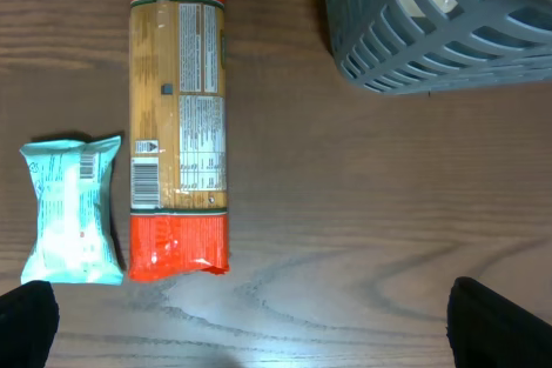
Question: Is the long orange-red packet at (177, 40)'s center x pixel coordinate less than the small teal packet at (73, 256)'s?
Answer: No.

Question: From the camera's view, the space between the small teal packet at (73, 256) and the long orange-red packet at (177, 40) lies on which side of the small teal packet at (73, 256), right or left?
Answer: Right.

